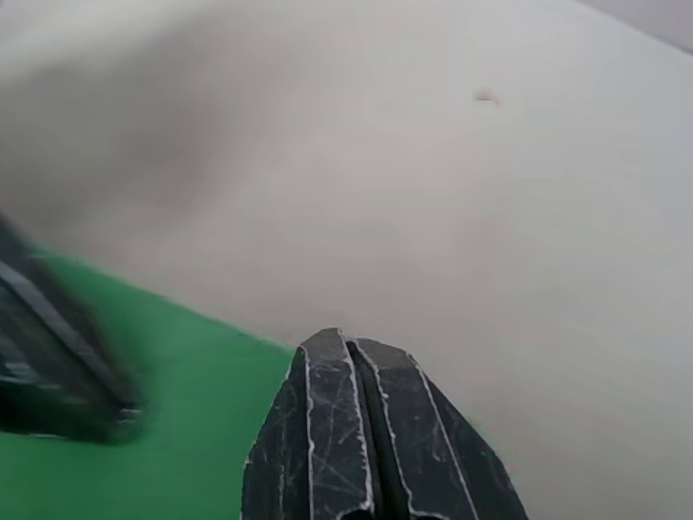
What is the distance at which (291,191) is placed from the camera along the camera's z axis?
126mm

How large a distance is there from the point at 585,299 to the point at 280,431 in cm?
7.4

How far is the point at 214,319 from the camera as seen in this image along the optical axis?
10.3 cm

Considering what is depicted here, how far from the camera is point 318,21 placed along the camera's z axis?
167 millimetres

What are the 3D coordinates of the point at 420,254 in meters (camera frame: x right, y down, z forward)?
(0.015, -0.001, 0.119)

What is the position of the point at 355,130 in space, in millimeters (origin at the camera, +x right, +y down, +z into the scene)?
(2, -31, 140)

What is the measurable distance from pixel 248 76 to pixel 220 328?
7.5cm

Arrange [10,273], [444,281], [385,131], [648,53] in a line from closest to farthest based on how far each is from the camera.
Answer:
[10,273], [444,281], [385,131], [648,53]

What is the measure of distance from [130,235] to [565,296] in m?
0.088

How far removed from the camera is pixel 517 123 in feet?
0.488

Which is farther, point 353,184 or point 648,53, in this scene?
point 648,53

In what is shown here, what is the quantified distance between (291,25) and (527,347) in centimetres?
11.3

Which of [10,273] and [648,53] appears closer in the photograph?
[10,273]

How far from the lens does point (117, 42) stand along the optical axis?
5.97 inches

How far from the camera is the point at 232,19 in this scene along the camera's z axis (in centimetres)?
16.3

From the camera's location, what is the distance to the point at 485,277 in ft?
0.384

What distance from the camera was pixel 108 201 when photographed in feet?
0.385

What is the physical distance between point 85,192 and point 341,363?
2.85 inches

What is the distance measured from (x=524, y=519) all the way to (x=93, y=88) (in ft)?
0.441

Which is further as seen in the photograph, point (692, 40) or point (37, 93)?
point (692, 40)

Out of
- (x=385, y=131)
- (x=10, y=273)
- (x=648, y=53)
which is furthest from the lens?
(x=648, y=53)

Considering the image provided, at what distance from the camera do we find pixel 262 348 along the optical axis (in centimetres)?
10.4

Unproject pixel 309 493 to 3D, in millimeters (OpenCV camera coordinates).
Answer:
(-4, 25, 59)
